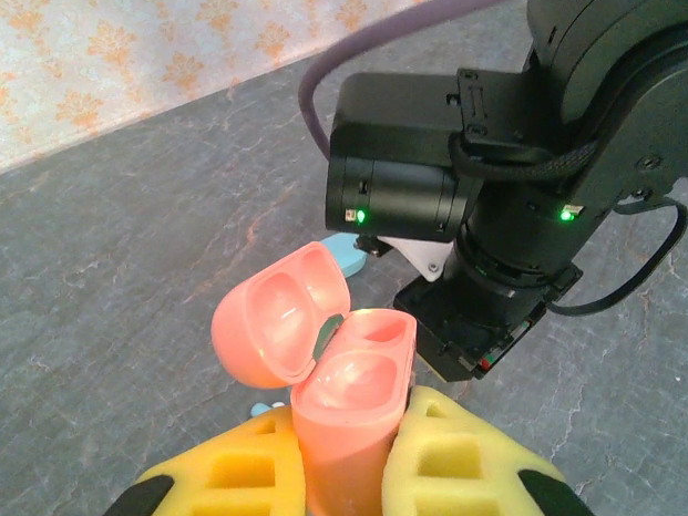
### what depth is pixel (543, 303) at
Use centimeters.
26.6 centimeters.

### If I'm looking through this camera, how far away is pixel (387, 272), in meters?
0.431 meters.

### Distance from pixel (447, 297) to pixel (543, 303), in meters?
0.063 meters.

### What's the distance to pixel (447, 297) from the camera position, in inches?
10.0 inches.

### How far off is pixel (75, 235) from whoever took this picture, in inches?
18.7 inches.

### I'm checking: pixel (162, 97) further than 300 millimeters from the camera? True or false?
True.

